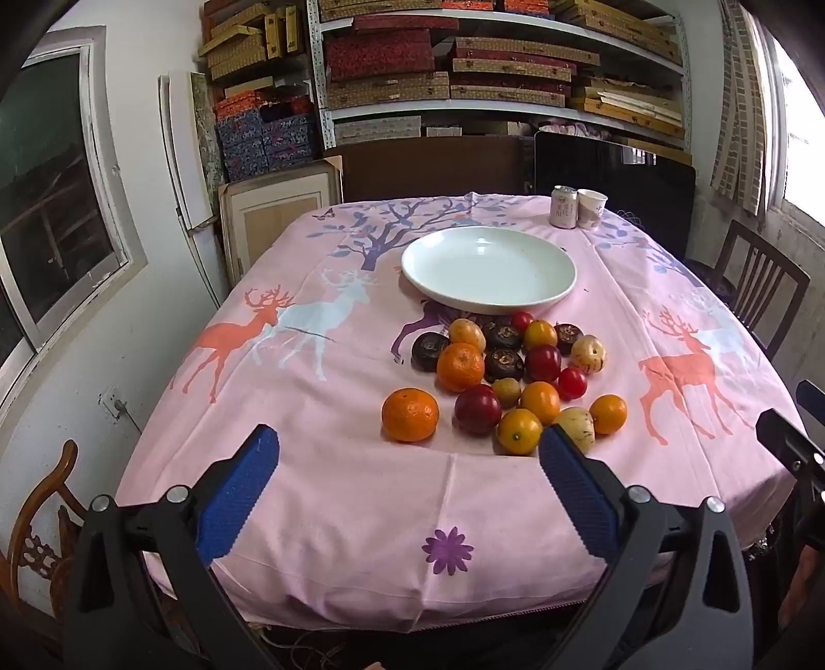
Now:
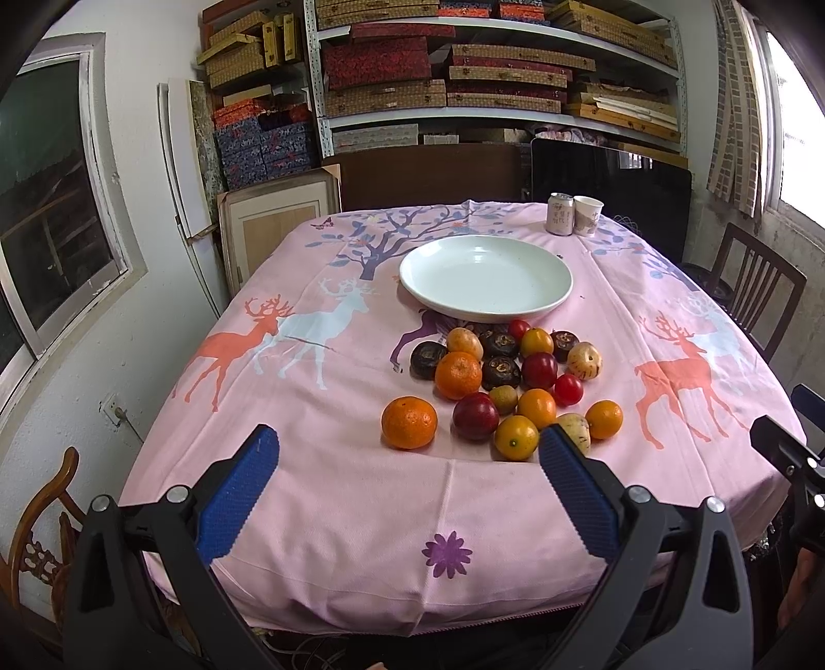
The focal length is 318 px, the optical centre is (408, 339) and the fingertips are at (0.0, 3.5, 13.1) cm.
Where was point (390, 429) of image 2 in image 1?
[391, 421]
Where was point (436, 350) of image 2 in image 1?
[438, 341]
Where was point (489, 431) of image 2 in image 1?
[492, 424]
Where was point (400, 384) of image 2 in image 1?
[401, 375]
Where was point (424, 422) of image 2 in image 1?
[425, 414]
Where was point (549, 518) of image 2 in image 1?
[552, 514]
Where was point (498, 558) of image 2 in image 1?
[500, 554]
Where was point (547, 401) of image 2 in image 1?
[551, 395]
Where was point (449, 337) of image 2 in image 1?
[451, 328]
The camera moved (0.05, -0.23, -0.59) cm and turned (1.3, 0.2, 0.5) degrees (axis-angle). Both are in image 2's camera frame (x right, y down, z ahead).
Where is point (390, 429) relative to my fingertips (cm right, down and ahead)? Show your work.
In image 1: (391, 421)
Lens distortion: small
Corrected for the turn = (391, 421) rotated by (-1.3, -0.2, -0.5) degrees = (391, 429)
Shift in x = 391 - 390 = 1 px, too small to triangulate
Estimated depth ~ 25.0 cm
Right of the camera ~ -1.4 cm
Down from the camera ~ 7.3 cm
Offset = (right, down, depth) - fingertips = (-1.4, 7.3, 25.0) - (0.0, 3.5, 13.1) = (-1.4, 3.8, 11.9) cm
Between the fingers? no
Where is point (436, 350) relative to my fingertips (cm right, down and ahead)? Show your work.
In image 1: (438, 341)
Lens distortion: small
Corrected for the turn = (438, 341) rotated by (-1.3, -0.2, -0.5) degrees = (437, 348)
Shift in y = 348 - 350 = -2 px, too small to triangulate
Estimated depth ~ 33.3 cm
Right of the camera = (x - centre x) * depth / focal length = (436 - 408) * 33.3 / 318 = 2.9 cm
Down from the camera = (y - centre y) * depth / focal length = (350 - 339) * 33.3 / 318 = 1.2 cm
Offset = (right, down, depth) - fingertips = (2.9, 1.2, 33.3) - (0.0, 3.5, 13.1) = (2.9, -2.3, 20.2) cm
Between the fingers? no
